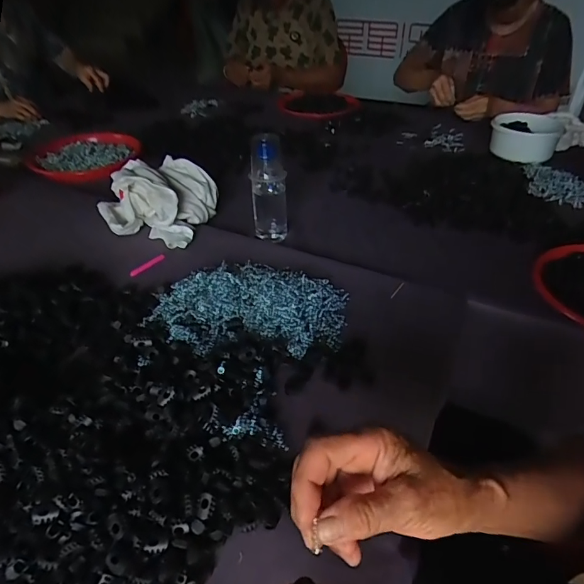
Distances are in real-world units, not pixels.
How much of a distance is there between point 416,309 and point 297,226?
309 mm

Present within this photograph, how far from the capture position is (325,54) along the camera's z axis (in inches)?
63.08

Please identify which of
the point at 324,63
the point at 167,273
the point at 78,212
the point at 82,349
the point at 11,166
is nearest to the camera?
the point at 82,349

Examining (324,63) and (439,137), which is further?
(324,63)

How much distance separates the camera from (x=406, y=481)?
248mm

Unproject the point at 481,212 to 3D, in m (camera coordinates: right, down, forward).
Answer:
(0.375, -0.157, 0.845)

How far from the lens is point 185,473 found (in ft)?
1.327

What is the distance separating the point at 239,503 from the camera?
0.396 m

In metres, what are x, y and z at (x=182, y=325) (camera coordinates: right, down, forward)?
(-0.140, 0.044, 0.559)

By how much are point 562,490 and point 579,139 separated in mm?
1107

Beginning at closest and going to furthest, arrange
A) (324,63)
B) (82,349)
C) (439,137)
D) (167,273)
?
(82,349)
(167,273)
(439,137)
(324,63)

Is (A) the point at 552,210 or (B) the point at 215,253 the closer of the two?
(B) the point at 215,253

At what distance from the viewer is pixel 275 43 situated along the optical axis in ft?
5.396

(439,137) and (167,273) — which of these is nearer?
(167,273)

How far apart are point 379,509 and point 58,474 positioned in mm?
308

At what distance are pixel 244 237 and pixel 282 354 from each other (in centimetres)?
30.7

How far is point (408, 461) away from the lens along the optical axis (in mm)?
259

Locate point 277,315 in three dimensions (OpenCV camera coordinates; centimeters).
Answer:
(-1.9, 3.1, 57.9)

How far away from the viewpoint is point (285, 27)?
158.4cm

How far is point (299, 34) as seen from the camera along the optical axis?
1.545 meters

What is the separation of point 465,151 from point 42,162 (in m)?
1.046

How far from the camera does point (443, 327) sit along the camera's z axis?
64.1 cm

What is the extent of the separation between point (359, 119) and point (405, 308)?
0.780 meters
